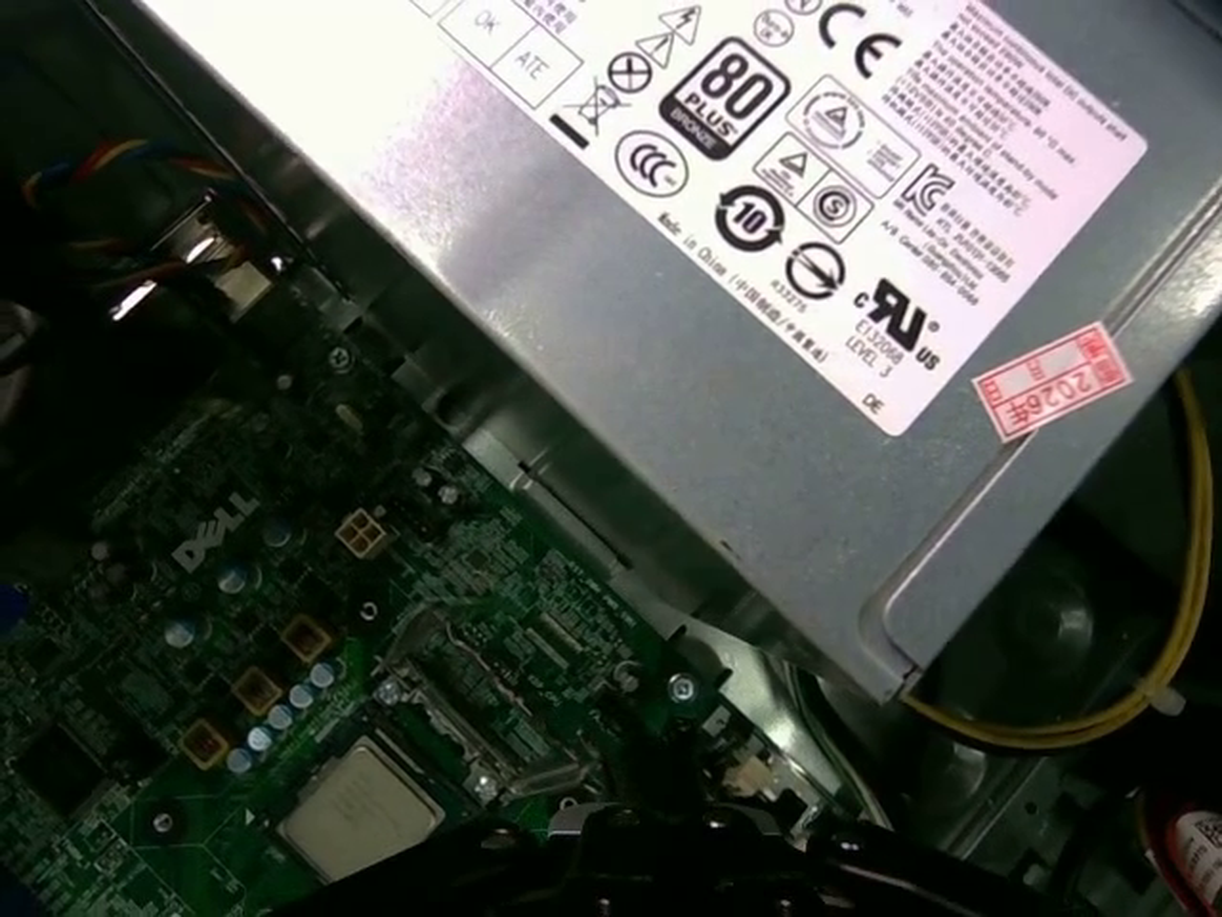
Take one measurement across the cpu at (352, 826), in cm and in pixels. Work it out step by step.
Physical span ≈ 3.3 cm
Endpoints: (313, 866), (406, 773)
Span in the image = √((406 − 313)² + (866 − 773)²) = 132 px
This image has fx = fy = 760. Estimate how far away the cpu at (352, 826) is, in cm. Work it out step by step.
Distance from the camera = focal length × physical span ÷ span in the image = 760 × 3.3 ÷ 132 = 19.0 cm
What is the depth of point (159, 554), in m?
0.206
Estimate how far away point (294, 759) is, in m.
0.198
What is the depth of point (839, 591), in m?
0.070
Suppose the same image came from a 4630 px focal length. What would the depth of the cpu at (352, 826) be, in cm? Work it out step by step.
Distance from the camera = focal length × physical span ÷ span in the image = 4630 × 3.3 ÷ 132 = 115.8 cm
